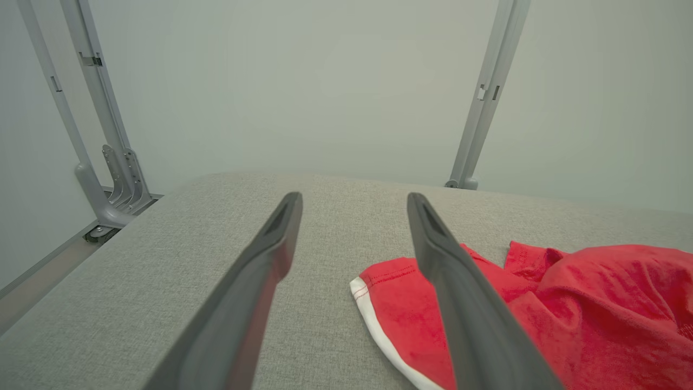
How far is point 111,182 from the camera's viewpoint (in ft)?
2.82

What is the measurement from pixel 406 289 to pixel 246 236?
7.54 inches

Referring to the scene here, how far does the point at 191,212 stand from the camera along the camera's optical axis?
1.171ft

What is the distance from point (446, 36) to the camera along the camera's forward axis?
587mm

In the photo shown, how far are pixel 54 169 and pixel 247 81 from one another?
20.33 inches

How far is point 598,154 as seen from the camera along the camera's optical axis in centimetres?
69.2

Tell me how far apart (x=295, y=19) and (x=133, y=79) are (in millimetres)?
473

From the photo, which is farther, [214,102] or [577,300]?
[214,102]

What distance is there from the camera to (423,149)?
2.366 feet

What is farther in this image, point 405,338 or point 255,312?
point 405,338

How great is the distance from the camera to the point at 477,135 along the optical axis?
700 mm

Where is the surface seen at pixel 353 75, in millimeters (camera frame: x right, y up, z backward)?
(22, 274, -643)

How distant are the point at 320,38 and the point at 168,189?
680 millimetres

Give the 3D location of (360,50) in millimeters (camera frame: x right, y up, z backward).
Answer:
(36, 322, -616)

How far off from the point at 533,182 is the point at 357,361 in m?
0.78

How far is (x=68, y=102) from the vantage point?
2.073ft

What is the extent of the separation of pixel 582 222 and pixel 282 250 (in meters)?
0.48

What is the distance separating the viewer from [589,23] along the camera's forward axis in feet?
1.81

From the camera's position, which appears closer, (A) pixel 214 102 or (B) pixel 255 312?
(B) pixel 255 312

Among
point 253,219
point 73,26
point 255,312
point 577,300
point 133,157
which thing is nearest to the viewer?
point 255,312

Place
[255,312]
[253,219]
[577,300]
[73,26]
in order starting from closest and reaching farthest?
[255,312], [577,300], [253,219], [73,26]

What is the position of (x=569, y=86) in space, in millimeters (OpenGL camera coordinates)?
(545, 244, -620)

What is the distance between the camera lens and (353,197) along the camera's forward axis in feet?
1.31
